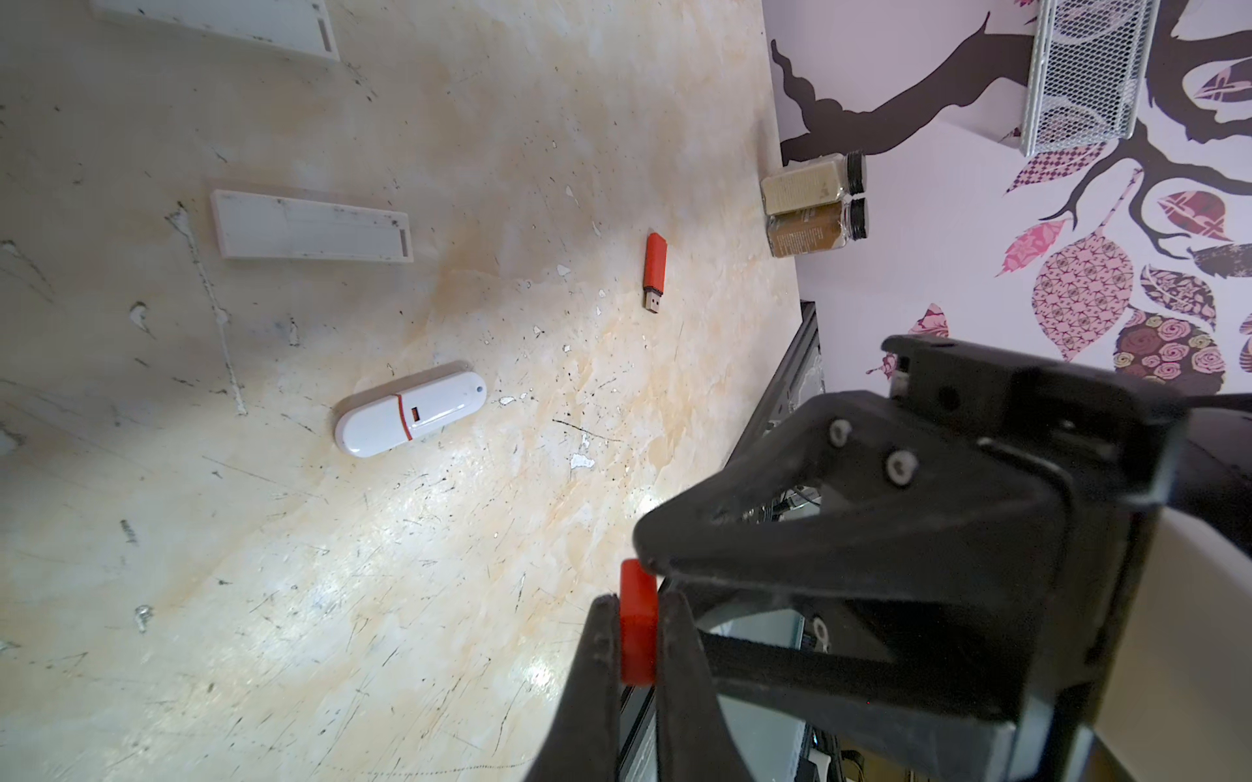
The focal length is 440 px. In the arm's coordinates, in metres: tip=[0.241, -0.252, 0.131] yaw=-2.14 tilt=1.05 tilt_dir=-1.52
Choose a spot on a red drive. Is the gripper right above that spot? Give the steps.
Red drive: at (656, 272)
Going straight down, the gripper lands at: (371, 531)
Offset right in the image ≈ 0.187 m
Offset up in the image ≈ 0.134 m
Image right, in the arm's axes = (cos(yaw), sin(yaw)) = (cos(-2.14), sin(-2.14)) = (-0.539, -0.842)
Image up, in the arm's axes = (-sin(yaw), cos(yaw)) = (0.842, -0.539)
Move = offset right × image right + offset up × image up = 0.187 × (-0.539, -0.842) + 0.134 × (0.842, -0.539) = (0.012, -0.230) m
New position = tip + move = (0.241, -0.252) + (0.012, -0.230) = (0.253, -0.482) m
Length of the move = √(0.012² + (-0.230)²) = 0.230 m
Lined up (within 0.02 m)? 0.230 ≥ 0.02, so no
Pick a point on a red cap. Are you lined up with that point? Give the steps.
Red cap: at (637, 637)
Going straight down, the gripper lands at: (371, 531)
Offset right in the image ≈ -0.008 m, after correcting for the viewing angle (in raw pixels, the point is right of the landing spot)
Offset up in the image ≈ 0.002 m
Image right, in the arm's axes = (cos(yaw), sin(yaw)) = (cos(-2.14), sin(-2.14)) = (-0.539, -0.842)
Image up, in the arm's axes = (-sin(yaw), cos(yaw)) = (0.842, -0.539)
Move = offset right × image right + offset up × image up = -0.008 × (-0.539, -0.842) + 0.002 × (0.842, -0.539) = (0.006, 0.006) m
New position = tip + move = (0.241, -0.252) + (0.006, 0.006) = (0.247, -0.246) m
Length of the move = √(0.006² + 0.006²) = 0.008 m
Lined up (within 0.02 m)? 0.008 < 0.02, so yes
